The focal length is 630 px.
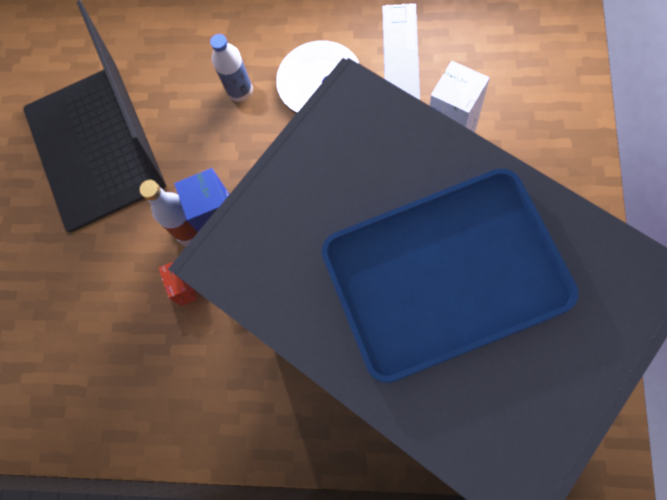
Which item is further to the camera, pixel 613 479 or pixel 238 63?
pixel 238 63

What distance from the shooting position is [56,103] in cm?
135.3

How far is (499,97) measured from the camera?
1.27 metres

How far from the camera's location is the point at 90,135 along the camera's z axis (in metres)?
1.32

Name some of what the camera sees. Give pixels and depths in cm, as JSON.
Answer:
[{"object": "laptop", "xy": [92, 143], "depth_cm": 131.6}, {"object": "bottle", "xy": [230, 68], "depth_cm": 121.4}, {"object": "box", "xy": [177, 287], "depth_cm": 114.3}]

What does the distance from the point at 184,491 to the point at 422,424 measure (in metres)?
0.55

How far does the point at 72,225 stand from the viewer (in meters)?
1.26

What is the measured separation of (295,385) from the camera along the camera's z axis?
3.750 ft

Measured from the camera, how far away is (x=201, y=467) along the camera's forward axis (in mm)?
1116

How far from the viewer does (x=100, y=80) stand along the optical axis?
4.462 feet

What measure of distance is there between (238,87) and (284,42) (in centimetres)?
16.9

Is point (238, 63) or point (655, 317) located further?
point (238, 63)

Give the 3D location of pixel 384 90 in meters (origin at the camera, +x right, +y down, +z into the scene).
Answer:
(0.053, -0.167, 0.655)

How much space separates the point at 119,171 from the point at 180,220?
26.6cm

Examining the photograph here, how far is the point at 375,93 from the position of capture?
0.66 metres

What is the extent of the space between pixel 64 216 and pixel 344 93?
83.7 centimetres

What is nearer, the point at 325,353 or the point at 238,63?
the point at 325,353

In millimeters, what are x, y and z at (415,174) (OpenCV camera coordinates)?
(82, -76, 624)
